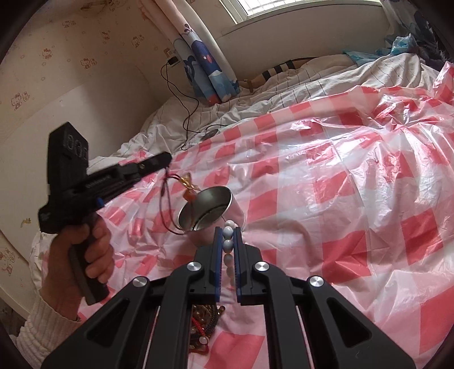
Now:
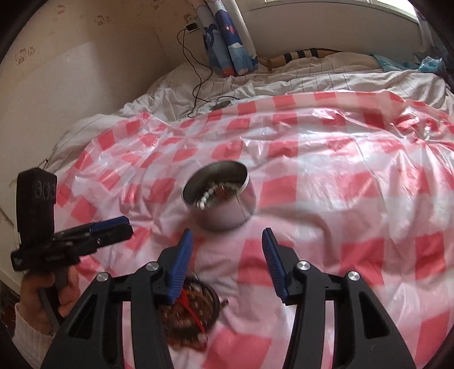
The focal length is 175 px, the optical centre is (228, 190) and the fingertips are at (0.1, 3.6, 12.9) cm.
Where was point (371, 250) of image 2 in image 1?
[352, 245]
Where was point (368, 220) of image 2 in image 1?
[346, 217]
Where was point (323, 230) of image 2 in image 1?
[302, 234]
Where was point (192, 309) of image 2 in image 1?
[195, 317]
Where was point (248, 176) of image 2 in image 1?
[232, 197]
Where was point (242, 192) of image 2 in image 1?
[226, 211]
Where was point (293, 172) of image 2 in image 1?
[274, 186]
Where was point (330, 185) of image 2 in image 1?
[307, 192]
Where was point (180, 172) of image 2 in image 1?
[178, 202]
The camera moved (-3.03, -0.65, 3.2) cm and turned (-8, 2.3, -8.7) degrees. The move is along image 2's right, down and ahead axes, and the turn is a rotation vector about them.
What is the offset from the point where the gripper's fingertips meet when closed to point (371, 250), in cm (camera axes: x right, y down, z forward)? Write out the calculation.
In image 1: (352, 245)
Lens distortion: too large to triangulate
Estimated depth ≈ 12.7 cm
Right of the camera ≈ 14.9 cm
Down from the camera ≈ 6.3 cm
From the fingertips = (right, down, depth) - fingertips = (14.9, 6.3, 12.7) - (0.1, 3.6, 12.9) = (14.8, 2.7, -0.2) cm
Is that point where the fingertips would close? no
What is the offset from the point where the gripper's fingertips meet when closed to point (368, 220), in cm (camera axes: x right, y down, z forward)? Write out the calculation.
In image 1: (346, 217)
Lens distortion: too large to triangulate
Estimated depth ≈ 14.7 cm
Right of the camera ≈ 15.8 cm
Down from the camera ≈ 3.4 cm
From the fingertips = (right, down, depth) - fingertips = (15.8, 3.4, 14.7) - (0.1, 3.6, 12.9) = (15.7, -0.2, 1.8) cm
Is that point where the fingertips would close? no
